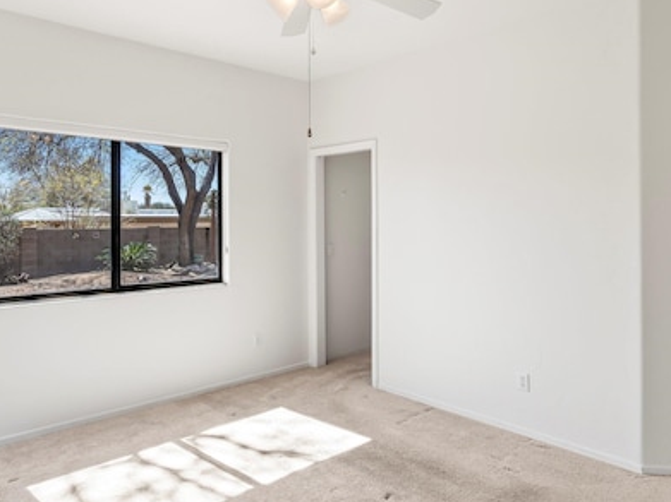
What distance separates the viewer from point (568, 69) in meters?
3.33

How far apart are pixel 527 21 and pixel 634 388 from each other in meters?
2.34

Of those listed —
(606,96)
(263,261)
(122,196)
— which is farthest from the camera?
(263,261)

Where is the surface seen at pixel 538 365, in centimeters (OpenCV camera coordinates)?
(130, 73, 362)

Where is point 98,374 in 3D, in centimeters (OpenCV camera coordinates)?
(-169, 87, 370)

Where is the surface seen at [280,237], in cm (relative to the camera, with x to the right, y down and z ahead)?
(-52, -14, 485)

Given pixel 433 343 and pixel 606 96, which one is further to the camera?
pixel 433 343

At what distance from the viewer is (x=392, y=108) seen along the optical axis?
4.32 meters

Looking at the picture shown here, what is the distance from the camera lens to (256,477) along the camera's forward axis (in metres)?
2.99

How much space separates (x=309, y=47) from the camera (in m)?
3.95

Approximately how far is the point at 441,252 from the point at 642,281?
133 centimetres

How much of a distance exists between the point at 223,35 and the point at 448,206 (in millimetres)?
2073

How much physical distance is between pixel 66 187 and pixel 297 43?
1996 mm

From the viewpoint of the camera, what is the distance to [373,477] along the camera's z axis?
3.03m

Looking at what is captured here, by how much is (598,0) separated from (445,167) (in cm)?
141

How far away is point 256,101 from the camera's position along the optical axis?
4.59m

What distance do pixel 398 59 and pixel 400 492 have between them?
3117mm

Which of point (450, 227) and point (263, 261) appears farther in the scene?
point (263, 261)

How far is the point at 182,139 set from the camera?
4077 millimetres

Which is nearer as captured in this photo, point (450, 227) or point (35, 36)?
point (35, 36)

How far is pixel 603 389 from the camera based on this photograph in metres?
3.34

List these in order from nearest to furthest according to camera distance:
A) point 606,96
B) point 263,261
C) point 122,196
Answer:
1. point 606,96
2. point 122,196
3. point 263,261

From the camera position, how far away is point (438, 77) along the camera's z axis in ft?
13.1
